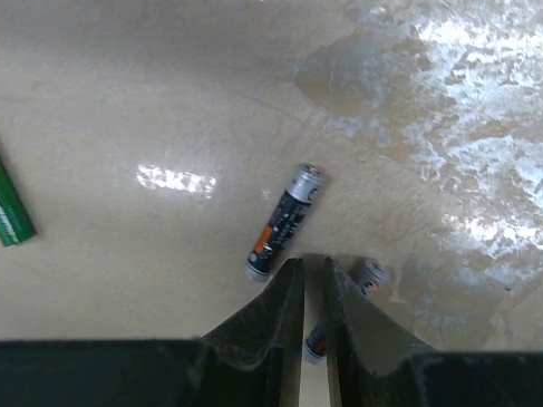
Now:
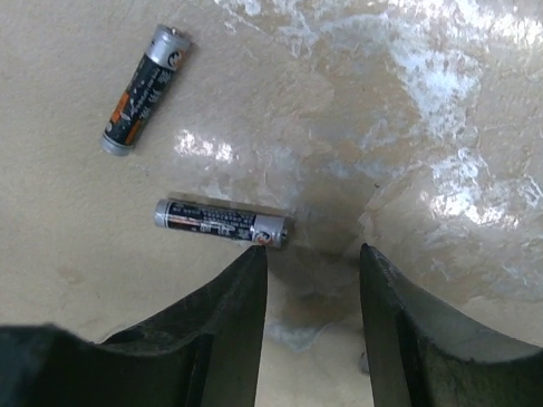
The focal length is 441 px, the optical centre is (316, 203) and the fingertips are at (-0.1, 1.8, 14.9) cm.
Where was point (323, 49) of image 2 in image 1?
[451, 171]
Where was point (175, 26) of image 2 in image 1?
[310, 162]
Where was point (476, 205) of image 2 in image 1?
out of view
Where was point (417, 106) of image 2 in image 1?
out of view
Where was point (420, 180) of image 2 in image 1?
out of view
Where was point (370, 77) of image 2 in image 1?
[497, 192]
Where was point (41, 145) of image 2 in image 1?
[184, 273]
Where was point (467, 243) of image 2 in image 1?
out of view
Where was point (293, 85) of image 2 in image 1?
[423, 204]
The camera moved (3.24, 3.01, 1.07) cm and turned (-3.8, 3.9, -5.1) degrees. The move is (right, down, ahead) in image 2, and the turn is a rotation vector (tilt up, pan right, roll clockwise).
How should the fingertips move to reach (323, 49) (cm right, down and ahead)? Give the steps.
Same point in image 1: (451, 171)
Lens distortion: small
Corrected for the turn = (451, 171) rotated by (3.8, -3.9, 5.1) degrees = (423, 153)
Parallax in y = 153 - 49 = 104 px
Pixels from centre = 153 - 203 = -50 px
Depth = (focal length * move down - pixels from centre * move ahead) / parallax = (441 * 3.01 - (-50) * 1.07) / 104 = (1327.41 - (-53.5)) / 104 = 1380.91 / 104 = 13.3 cm
Right of the camera = (x - centre x) * depth / focal length = (323 - 316) * 13.3 / 441 = 0.2 cm
Down from the camera = (y - centre y) * depth / focal length = (49 - 203) * 13.3 / 441 = -4.6 cm
From the fingertips = (right, down, depth) - fingertips = (0.2, -4.6, 13.3) - (-0.1, 1.8, 14.9) = (0.3, -6.4, -1.6) cm
Would closing now pinch that exact spot? no
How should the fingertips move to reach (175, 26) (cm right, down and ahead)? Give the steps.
Same point in image 1: (310, 162)
Lens distortion: small
Corrected for the turn = (310, 162) rotated by (3.8, -3.9, 5.1) degrees = (285, 130)
Parallax in x = 285 - 175 = 110 px
Pixels from centre = 285 - 316 = -31 px
Depth = (focal length * move right - pixels from centre * move ahead) / parallax = (441 * 3.24 - (-31) * 1.07) / 110 = (1428.84 - (-33.17)) / 110 = 1462.01 / 110 = 13.3 cm
Right of the camera = (x - centre x) * depth / focal length = (175 - 316) * 13.3 / 441 = -4.3 cm
Down from the camera = (y - centre y) * depth / focal length = (26 - 203) * 13.3 / 441 = -5.3 cm
From the fingertips = (right, down, depth) - fingertips = (-4.3, -5.3, 13.3) - (-0.1, 1.8, 14.9) = (-4.2, -7.1, -1.6) cm
Would closing now pinch that exact spot? no
